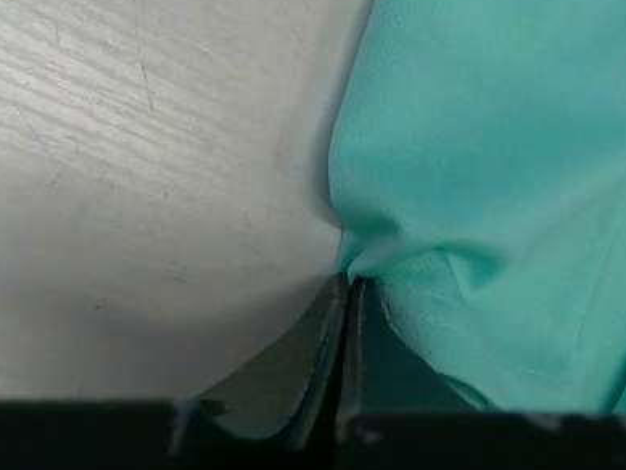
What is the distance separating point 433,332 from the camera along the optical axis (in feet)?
0.520

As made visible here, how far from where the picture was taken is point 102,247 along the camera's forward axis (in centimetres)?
13.3

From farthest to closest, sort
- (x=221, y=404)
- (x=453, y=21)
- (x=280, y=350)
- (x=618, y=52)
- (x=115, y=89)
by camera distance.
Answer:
(x=618, y=52)
(x=453, y=21)
(x=115, y=89)
(x=280, y=350)
(x=221, y=404)

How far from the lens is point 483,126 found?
16.0 centimetres

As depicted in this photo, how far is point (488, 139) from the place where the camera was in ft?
0.525

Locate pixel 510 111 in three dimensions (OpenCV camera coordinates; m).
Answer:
(0.052, -0.033, 0.163)

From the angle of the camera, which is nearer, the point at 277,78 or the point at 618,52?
the point at 277,78

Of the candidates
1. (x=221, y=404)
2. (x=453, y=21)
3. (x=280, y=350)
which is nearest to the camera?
(x=221, y=404)

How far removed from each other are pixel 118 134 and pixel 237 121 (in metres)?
0.025

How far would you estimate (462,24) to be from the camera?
0.509ft

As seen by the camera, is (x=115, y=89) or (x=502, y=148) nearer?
(x=115, y=89)

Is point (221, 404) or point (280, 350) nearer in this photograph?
point (221, 404)

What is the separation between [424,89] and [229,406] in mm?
102

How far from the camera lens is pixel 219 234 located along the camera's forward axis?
14.2 cm

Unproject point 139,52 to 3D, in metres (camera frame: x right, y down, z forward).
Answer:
(-0.036, -0.038, 0.133)

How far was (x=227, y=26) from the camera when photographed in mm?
139

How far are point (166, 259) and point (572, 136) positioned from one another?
0.112m

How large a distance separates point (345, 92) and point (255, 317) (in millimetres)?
57

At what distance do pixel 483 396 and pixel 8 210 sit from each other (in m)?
0.121

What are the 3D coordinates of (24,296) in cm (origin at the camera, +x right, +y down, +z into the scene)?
(-5.6, 1.2, 12.9)

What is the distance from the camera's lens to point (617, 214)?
0.180 meters

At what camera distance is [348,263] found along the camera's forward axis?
154 millimetres

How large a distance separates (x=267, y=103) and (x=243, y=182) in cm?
1.9
